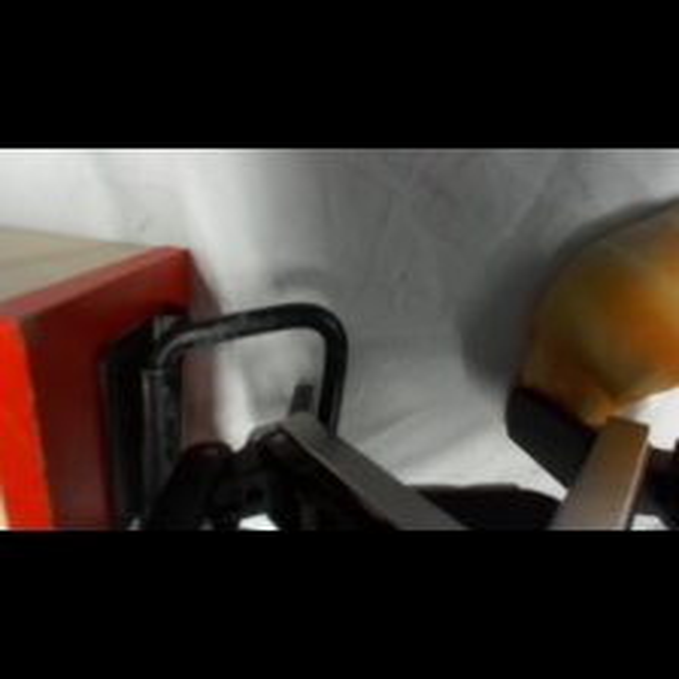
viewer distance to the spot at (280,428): 4.2 inches.
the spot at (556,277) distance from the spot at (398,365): 2.5 inches.
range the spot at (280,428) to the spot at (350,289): 2.4 inches.
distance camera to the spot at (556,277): 5.1 inches.
